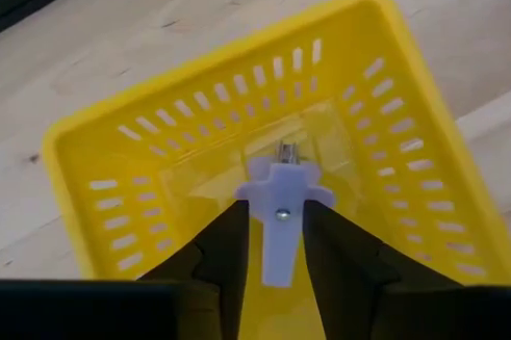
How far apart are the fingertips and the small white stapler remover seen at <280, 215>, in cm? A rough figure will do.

1 cm

